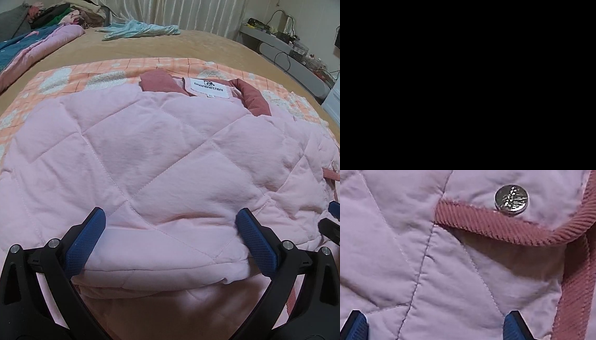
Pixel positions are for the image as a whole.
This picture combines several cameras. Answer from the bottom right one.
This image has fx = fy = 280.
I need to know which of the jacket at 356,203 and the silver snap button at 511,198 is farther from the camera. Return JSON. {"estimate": "jacket"}
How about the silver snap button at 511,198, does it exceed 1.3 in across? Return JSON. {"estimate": false}
